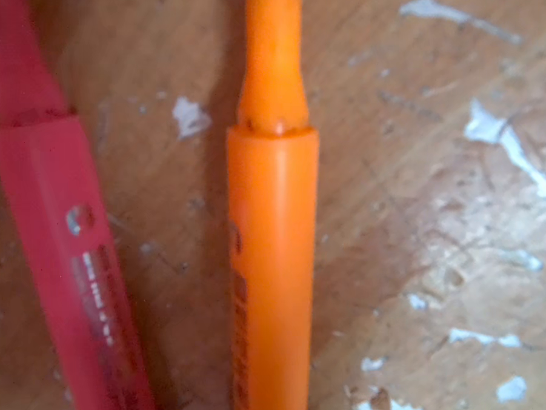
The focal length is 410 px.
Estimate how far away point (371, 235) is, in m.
0.079
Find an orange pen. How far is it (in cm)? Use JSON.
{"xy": [271, 141], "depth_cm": 6.0}
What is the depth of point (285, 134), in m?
0.061
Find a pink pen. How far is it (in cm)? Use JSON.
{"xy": [41, 151], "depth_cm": 6.7}
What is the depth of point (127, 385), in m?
0.084
